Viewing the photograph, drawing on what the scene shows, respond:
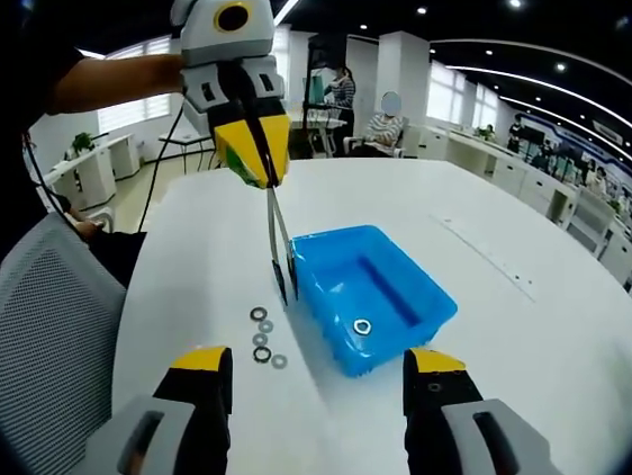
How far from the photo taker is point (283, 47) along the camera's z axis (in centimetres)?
319.3

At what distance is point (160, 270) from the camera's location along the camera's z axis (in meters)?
0.291

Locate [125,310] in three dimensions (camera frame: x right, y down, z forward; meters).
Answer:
(-0.246, 0.090, 0.223)

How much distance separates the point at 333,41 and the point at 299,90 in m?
2.566

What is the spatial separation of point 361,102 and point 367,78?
54.8 centimetres

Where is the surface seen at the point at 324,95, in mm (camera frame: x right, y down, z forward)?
(62, -1144, 1665)

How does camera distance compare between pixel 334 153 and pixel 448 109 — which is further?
pixel 448 109

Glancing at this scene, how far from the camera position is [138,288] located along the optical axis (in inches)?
10.10

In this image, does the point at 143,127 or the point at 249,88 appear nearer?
the point at 249,88

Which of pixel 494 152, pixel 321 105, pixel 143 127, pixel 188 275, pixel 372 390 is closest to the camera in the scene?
pixel 372 390

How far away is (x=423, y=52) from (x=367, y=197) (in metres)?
4.440

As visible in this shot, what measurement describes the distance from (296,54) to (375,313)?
4559 millimetres

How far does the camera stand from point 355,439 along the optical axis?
13.7 centimetres

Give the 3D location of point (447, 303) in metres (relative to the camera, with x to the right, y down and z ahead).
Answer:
(0.130, 0.065, 0.205)

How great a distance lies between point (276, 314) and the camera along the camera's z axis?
9.84 inches

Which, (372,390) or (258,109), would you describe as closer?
(258,109)

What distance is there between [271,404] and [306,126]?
205.4 cm

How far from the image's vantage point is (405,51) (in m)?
2.908

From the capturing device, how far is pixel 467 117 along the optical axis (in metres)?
4.462

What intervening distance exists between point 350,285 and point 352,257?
0.167 feet

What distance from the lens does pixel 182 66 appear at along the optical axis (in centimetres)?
13.3

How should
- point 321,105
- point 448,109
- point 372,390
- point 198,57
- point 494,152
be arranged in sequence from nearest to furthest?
1. point 198,57
2. point 372,390
3. point 321,105
4. point 494,152
5. point 448,109

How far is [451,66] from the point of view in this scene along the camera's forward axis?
3.694 meters
